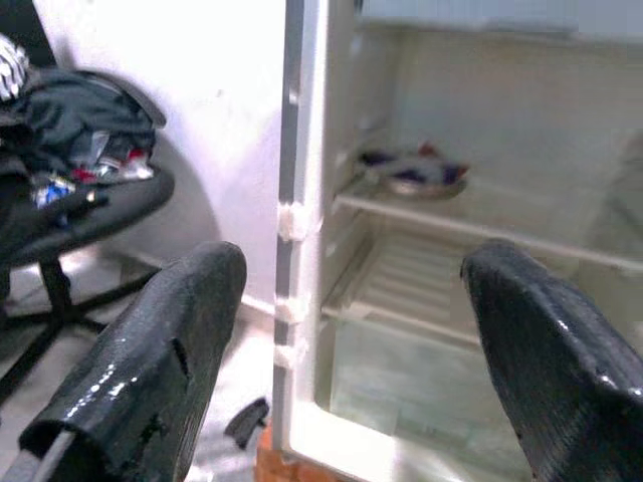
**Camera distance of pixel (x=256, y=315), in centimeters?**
I'd say 114.4 cm.

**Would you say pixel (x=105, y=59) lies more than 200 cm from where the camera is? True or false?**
false

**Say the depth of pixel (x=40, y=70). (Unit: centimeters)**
Close to 85.7 cm.

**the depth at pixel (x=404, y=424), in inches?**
Maybe 25.2 in.

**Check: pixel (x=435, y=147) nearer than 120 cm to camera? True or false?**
true

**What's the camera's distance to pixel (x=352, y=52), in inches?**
17.2 in.

